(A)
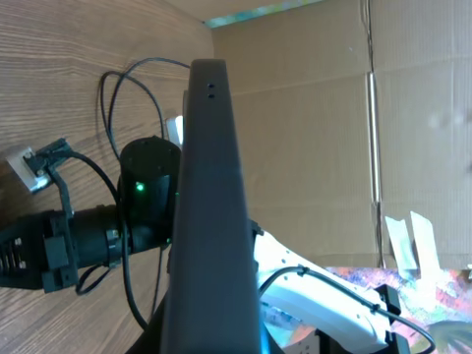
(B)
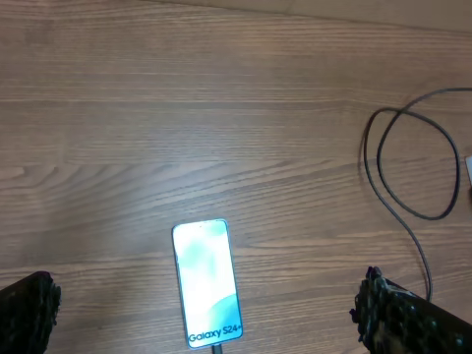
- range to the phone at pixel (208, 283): 41.7 cm.
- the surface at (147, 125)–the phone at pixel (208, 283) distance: 23.1 cm.
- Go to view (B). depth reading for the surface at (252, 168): 47.7 cm.
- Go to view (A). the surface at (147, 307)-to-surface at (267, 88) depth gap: 93.2 cm.
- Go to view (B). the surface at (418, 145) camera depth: 58.6 cm.
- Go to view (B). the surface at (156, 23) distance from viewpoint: 47.2 cm.
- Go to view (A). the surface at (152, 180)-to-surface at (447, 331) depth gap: 78.7 cm.
